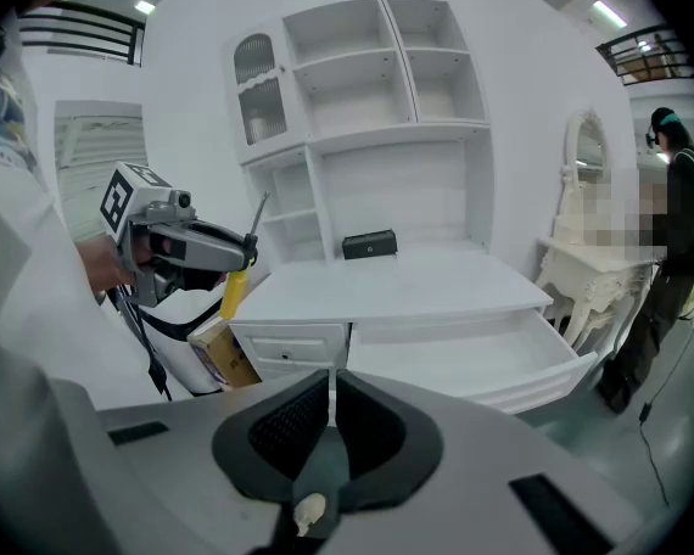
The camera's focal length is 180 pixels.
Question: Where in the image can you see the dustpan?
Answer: Can't see any dustpan

